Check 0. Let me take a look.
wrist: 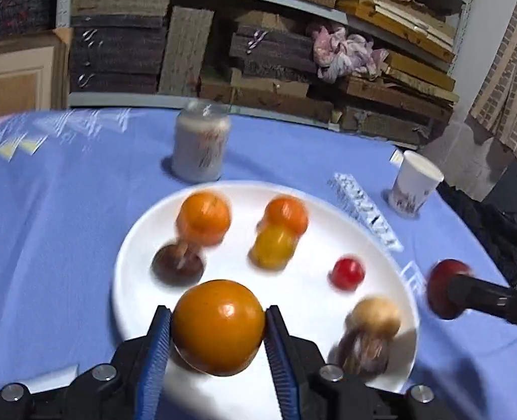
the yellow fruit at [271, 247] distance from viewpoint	269 mm.
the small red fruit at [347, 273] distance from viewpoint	277 mm.
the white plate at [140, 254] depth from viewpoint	234 mm.
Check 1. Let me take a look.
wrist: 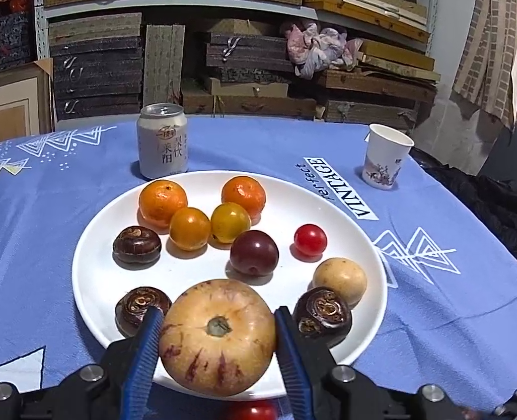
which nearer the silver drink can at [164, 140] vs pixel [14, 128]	The silver drink can at [164, 140].
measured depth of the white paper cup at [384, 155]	430 mm.
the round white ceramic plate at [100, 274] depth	222 mm.
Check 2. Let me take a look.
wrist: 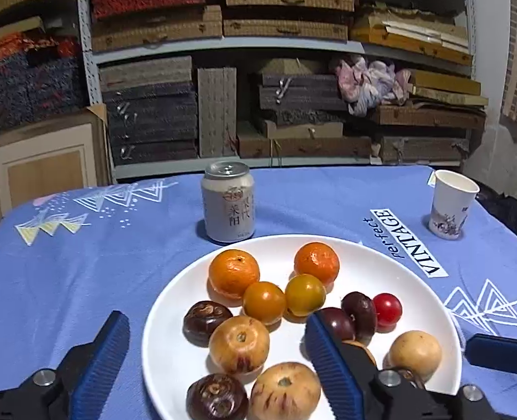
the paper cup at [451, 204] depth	380 mm.
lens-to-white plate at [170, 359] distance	209 mm.
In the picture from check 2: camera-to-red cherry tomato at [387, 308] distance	246 mm.
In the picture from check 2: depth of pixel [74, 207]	467 mm.
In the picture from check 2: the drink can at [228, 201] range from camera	361 mm.
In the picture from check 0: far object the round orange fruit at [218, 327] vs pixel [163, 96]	Pixel [163, 96].
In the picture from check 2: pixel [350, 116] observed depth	1364 mm.
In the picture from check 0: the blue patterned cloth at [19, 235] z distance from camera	237 mm.
